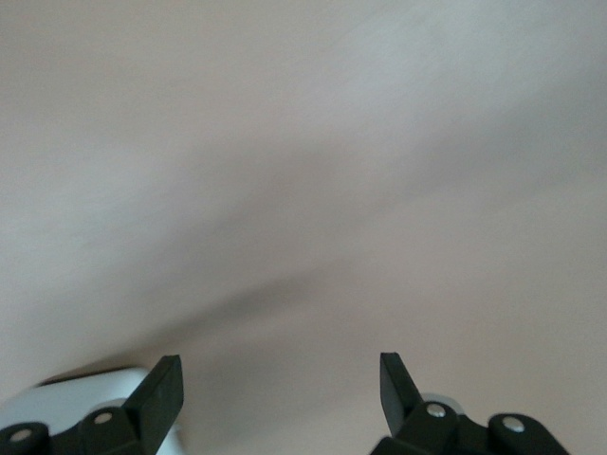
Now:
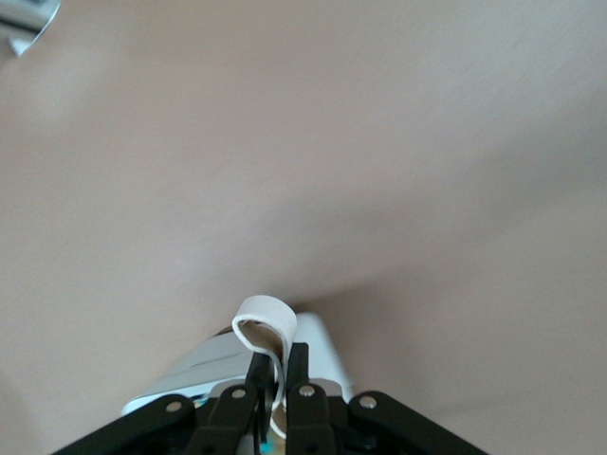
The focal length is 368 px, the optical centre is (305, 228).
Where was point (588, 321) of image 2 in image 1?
[364, 386]
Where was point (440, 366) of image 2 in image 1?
[251, 416]
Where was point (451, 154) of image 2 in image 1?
[270, 247]
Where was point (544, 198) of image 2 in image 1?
[340, 293]
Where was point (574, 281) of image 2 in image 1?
[357, 356]
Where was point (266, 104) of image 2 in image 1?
[96, 170]
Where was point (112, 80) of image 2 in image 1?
out of view
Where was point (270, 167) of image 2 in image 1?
[99, 231]
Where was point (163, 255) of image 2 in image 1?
out of view
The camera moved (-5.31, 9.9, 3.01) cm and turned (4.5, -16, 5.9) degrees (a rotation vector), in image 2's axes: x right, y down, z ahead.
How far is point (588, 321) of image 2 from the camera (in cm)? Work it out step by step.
Same point in image 1: (364, 386)
Lens distortion: small
With the camera's turn undone = (364, 386) rotated by (-4.5, 16, -5.9) degrees = (503, 426)
Shift in y = 426 - 321 = 105 px
Pixels from centre = 426 - 228 = 198 px
Depth = (focal length * move down - pixels from centre * move ahead) / shift = (368 * 9.9 - 198 * 3.01) / 105 = (3643.2 - 595.98) / 105 = 3047.22 / 105 = 29.0 cm
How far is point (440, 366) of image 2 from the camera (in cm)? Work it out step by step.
Same point in image 1: (251, 416)
Lens distortion: small
With the camera's turn undone = (251, 416) rotated by (-4.5, 16, -5.9) degrees = (376, 455)
Shift in y = 455 - 366 = 89 px
Pixels from centre = 455 - 228 = 227 px
Depth = (focal length * move down - pixels from centre * move ahead) / shift = (368 * 9.9 - 227 * 3.01) / 89 = (3643.2 - 683.27) / 89 = 2959.93 / 89 = 33.3 cm
